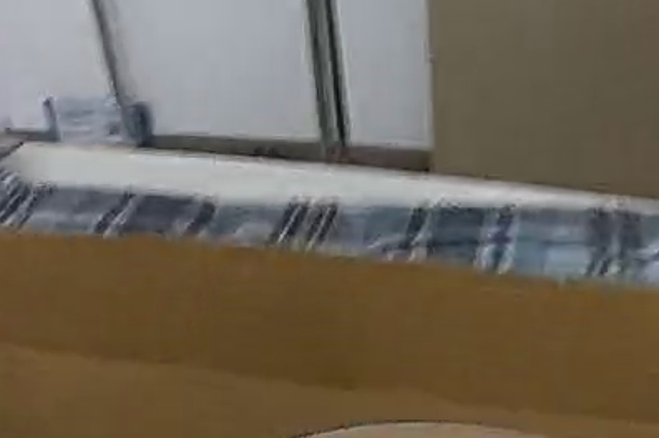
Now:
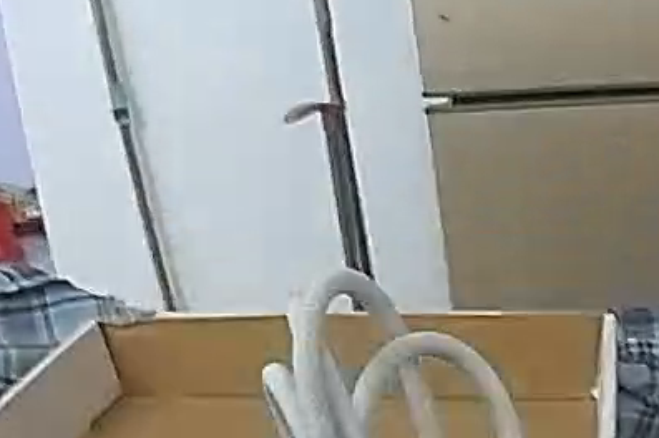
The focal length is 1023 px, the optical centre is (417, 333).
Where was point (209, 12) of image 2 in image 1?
out of view
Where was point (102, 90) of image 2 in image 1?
out of view
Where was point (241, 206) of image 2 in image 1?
out of view
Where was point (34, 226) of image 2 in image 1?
out of view
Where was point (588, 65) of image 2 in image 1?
out of view
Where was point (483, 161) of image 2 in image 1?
out of view
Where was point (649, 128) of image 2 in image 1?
out of view
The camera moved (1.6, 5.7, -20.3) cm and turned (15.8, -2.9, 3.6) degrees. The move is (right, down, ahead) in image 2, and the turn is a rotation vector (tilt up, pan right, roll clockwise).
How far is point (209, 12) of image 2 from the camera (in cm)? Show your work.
Same point in image 1: out of view, so can't triangulate
Depth by eye ~ 171.4 cm
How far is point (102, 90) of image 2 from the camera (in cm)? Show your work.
Same point in image 1: out of view, so can't triangulate
Depth by eye ~ 182.3 cm
